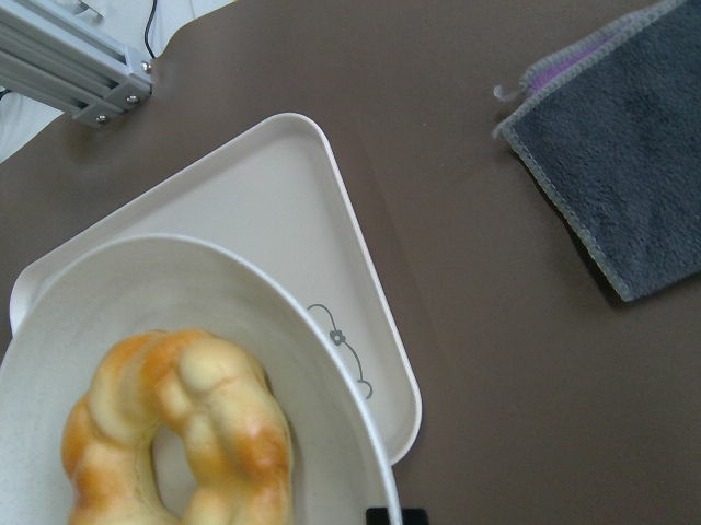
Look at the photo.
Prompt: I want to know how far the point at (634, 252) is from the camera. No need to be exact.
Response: 23 cm or so.

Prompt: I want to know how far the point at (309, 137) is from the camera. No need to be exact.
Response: 32 cm or so.

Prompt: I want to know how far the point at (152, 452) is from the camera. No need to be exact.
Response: 20 cm or so.

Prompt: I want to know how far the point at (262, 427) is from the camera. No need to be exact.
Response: 16 cm or so.

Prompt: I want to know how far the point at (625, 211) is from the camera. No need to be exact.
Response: 24 cm or so.

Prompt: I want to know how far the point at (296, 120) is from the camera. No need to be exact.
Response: 32 cm or so.

